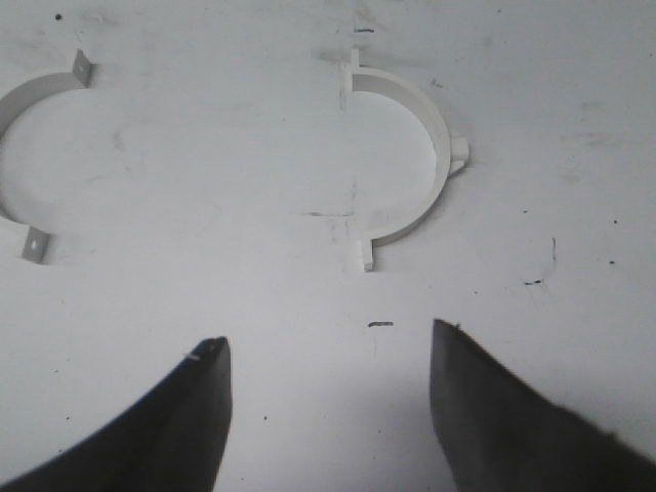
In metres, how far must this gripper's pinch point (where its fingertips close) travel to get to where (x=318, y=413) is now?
0.198

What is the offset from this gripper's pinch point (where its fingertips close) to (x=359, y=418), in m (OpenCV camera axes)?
(0.017, 0.077, 0.182)

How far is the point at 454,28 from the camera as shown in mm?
373

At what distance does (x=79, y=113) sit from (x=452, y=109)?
10.44 inches

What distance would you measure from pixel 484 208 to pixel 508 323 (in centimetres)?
7.5

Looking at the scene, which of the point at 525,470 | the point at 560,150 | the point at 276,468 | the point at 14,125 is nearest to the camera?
the point at 525,470

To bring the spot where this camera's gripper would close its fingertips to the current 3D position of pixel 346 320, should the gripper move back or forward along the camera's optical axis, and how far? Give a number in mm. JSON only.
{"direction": "forward", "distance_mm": 198}

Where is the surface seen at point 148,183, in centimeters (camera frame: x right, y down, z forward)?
(-12.1, -3.4, 34.7)

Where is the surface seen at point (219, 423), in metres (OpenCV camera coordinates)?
(-0.021, 0.038, 0.103)

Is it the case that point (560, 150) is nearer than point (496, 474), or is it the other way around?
point (496, 474)

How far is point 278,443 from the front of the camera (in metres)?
0.296

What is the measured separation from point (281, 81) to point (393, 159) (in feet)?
0.329

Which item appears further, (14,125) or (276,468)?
(14,125)

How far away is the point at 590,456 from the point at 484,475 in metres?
0.025

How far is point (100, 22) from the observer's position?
387 millimetres

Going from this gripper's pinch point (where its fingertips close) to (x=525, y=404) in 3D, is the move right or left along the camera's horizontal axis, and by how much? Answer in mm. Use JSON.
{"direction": "right", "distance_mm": 29}

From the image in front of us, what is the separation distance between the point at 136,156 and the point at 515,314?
0.890 feet

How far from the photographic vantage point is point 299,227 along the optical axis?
0.334 metres

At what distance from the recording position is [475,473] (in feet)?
0.298

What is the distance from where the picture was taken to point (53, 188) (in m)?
0.348

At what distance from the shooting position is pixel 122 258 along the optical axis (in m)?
0.332

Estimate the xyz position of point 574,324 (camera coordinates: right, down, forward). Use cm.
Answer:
(15.1, 5.5, 30.8)

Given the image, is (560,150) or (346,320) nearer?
(346,320)

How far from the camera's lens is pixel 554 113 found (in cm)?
34.9

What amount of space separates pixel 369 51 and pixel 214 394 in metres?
0.322

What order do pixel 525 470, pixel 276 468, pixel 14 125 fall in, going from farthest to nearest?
pixel 14 125, pixel 276 468, pixel 525 470

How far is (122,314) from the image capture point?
322 mm
